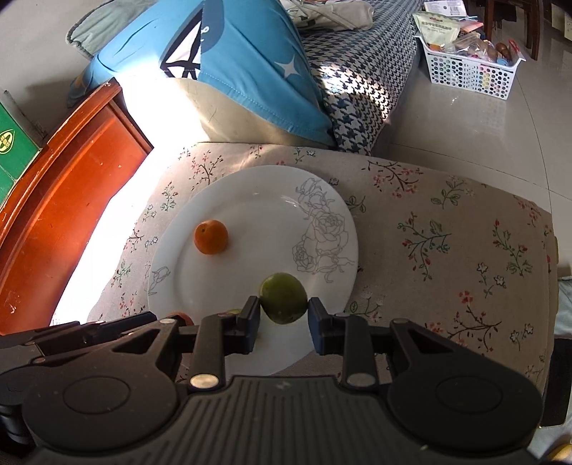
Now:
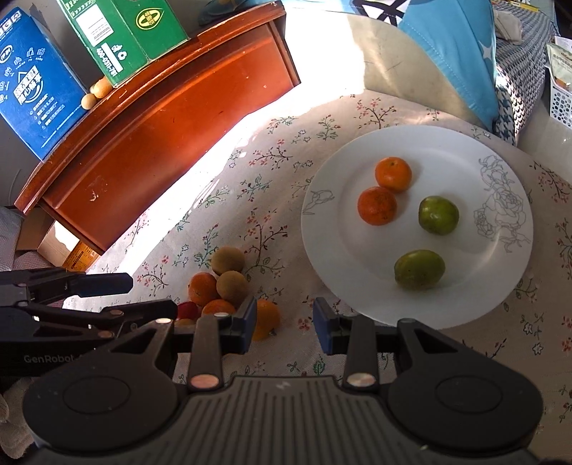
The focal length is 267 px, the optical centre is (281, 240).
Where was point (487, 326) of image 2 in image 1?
[323, 359]
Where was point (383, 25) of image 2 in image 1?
[189, 81]
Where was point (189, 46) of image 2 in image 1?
[43, 156]
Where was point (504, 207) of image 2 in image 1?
[324, 233]
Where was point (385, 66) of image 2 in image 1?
[207, 117]
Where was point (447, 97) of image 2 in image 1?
[264, 129]
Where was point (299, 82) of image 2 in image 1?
[151, 148]
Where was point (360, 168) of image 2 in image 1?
[188, 236]
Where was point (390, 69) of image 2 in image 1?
[211, 119]
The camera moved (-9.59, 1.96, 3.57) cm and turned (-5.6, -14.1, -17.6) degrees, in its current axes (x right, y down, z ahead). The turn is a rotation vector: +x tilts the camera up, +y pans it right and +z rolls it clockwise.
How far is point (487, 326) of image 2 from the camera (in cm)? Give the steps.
In image 1: (323, 359)
Lens distortion: too large to triangulate
Estimated depth ~ 13.7 cm
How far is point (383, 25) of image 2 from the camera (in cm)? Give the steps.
In image 1: (189, 81)
Lens distortion: too large to triangulate
Estimated depth ~ 21.0 cm
